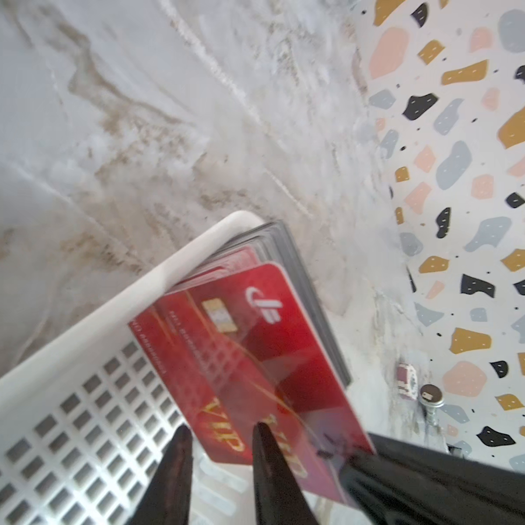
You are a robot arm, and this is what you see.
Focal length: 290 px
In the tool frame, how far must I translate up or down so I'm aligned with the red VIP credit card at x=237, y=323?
3.5 centimeters up
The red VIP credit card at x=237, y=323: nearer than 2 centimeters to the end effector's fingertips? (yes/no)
no
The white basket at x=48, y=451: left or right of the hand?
left
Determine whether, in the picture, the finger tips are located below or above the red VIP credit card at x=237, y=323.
below
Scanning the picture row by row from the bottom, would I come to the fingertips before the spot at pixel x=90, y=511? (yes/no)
no
